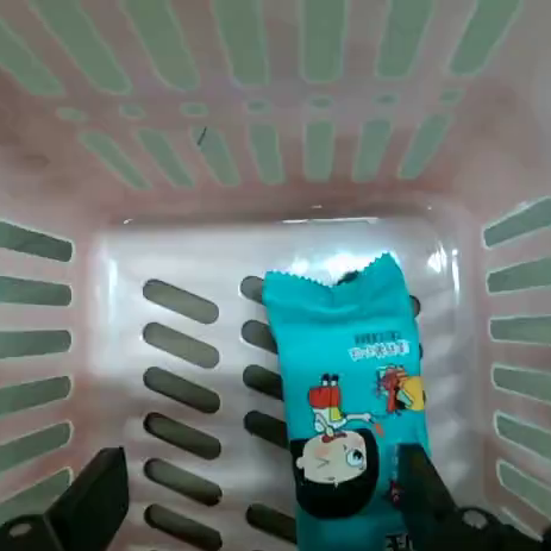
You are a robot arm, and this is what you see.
What's the sideways correction so the jaws line up with the teal snack near (x=349, y=405) in mm?
Answer: right: 27
Give me the depth of the teal snack near (x=349, y=405). Use mm. Digits only.
Answer: 149
Looking at this wrist-camera photo, should the end effector go up or down to be pointed right at the teal snack near (x=349, y=405)?
Answer: up
